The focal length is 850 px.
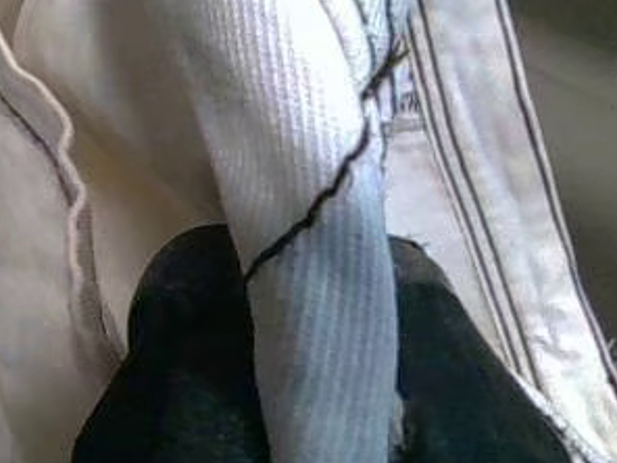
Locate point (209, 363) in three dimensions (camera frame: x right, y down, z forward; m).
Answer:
(-0.007, 0.010, 0.063)

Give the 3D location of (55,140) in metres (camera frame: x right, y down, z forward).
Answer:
(-0.034, -0.012, 0.110)

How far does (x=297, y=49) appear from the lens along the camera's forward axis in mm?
62

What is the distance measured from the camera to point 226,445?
0.192ft

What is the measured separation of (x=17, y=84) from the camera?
0.377ft

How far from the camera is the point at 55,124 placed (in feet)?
0.360

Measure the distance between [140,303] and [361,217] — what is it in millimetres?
24

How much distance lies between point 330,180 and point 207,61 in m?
0.015

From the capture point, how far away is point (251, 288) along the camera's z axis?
0.063 metres

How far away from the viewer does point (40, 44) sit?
0.374 ft

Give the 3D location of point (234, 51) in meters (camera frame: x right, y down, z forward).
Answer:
(-0.006, -0.014, 0.063)

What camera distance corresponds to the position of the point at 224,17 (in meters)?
0.064

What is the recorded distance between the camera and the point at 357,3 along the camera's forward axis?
64 mm

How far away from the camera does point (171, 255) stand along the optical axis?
7.7cm
